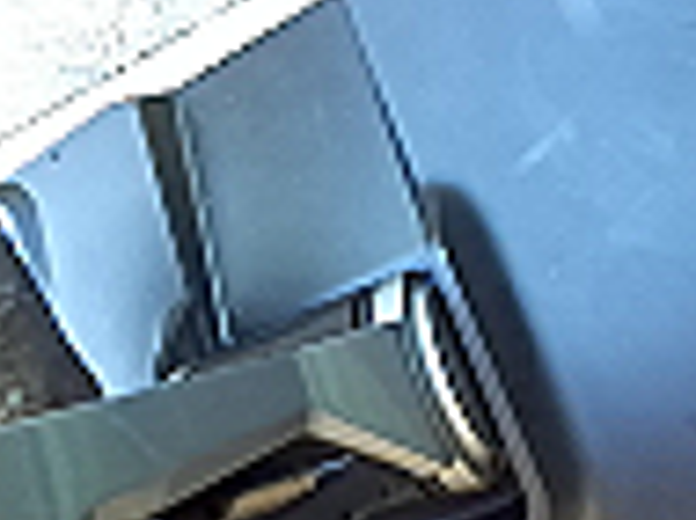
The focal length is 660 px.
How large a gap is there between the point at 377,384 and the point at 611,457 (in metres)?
0.151

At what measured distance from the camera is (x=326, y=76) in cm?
50.9

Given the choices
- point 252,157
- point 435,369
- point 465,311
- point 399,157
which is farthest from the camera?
point 252,157

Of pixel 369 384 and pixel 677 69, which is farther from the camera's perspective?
pixel 677 69

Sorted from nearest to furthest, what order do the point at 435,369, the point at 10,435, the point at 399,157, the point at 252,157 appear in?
the point at 10,435 → the point at 435,369 → the point at 399,157 → the point at 252,157

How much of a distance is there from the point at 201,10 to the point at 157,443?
750 millimetres

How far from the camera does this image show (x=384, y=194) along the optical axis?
46.1cm

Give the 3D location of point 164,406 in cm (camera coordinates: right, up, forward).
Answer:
(-5.0, -4.1, 18.5)

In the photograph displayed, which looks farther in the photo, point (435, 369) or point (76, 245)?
point (76, 245)

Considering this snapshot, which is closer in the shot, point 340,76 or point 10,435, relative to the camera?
point 10,435

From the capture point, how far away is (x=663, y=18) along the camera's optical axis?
0.379 metres

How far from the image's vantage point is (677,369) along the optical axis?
0.350 metres

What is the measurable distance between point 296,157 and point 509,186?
18.2 centimetres

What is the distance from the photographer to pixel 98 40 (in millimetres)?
917

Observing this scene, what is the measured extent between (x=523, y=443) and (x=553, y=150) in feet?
0.576

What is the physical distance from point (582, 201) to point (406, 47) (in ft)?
0.539

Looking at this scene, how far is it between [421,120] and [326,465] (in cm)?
24.5

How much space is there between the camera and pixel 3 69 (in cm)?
99.0

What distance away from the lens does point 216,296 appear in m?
0.529

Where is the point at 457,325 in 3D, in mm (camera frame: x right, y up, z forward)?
(62, -37, 366)

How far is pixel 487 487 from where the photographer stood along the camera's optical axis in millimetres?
351

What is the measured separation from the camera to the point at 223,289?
20.87 inches

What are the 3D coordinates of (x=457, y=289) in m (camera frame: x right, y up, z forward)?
(0.062, -0.017, 0.371)
